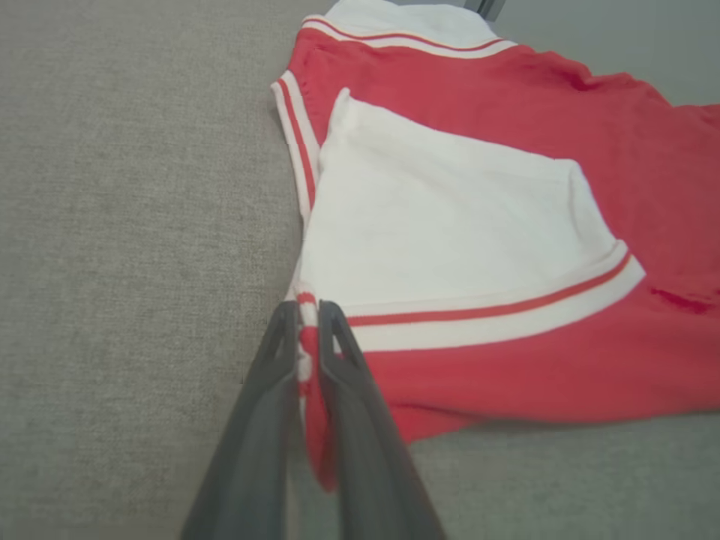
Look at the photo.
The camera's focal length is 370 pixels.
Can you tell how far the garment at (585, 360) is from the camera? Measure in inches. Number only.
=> 5.7
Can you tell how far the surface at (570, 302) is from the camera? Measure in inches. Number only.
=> 6.1
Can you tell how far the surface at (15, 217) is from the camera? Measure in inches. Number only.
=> 4.6
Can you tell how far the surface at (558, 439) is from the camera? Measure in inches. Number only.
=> 5.4
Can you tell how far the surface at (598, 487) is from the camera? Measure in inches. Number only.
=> 5.2
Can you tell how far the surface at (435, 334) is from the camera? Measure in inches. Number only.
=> 5.3
